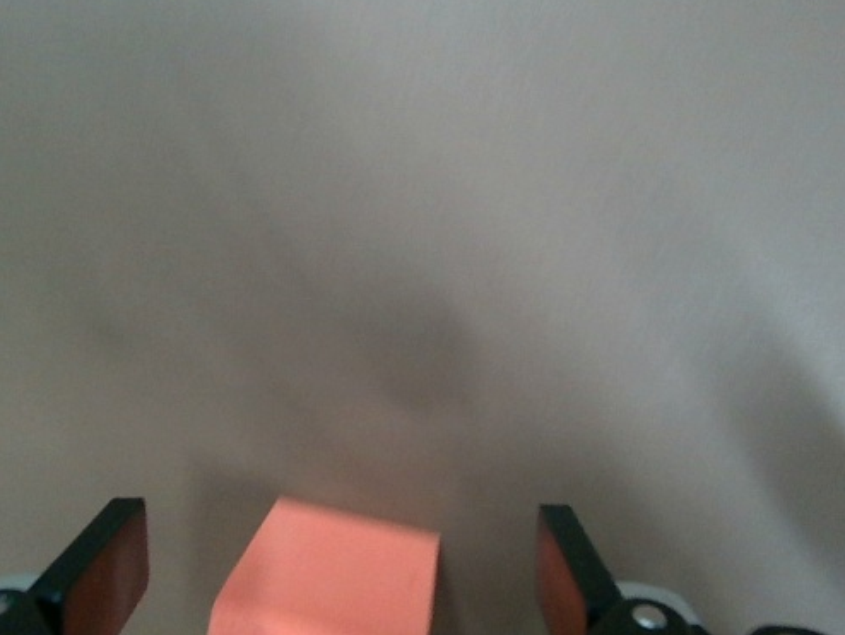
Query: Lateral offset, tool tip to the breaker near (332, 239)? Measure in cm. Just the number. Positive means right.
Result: Can't see any breaker.
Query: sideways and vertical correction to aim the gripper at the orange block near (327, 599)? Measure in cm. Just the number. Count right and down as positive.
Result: (-0.6, 2.9)
